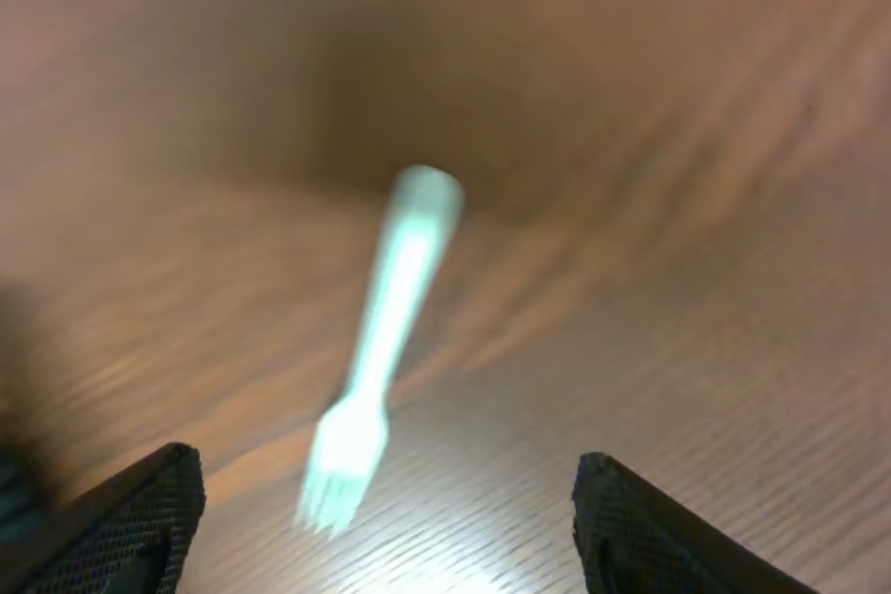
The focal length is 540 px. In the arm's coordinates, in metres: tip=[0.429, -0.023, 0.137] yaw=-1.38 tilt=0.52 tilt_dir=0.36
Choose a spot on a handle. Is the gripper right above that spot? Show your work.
Handle: at (428, 192)
Spot straight below the gripper: (418, 400)
Gap right in the picture: about 0.005 m
Gap up in the picture: about 0.093 m
Picture right, in the arm's axes = (cos(yaw), sin(yaw)) = (cos(-1.38), sin(-1.38)) = (0.190, -0.982)
Picture up, in the arm's axes = (-sin(yaw), cos(yaw)) = (0.982, 0.190)
Move = gap right * picture right + gap up * picture up = 0.005 * (0.190, -0.982) + 0.093 * (0.982, 0.190) = (0.092, 0.013) m
New position = tip + move = (0.429, -0.023) + (0.092, 0.013) = (0.521, -0.010) m
Length of the move = sqrt(0.092^2 + 0.013^2) = 0.093 m
Lined up (within 0.02 m)? 0.093 >= 0.02, so no
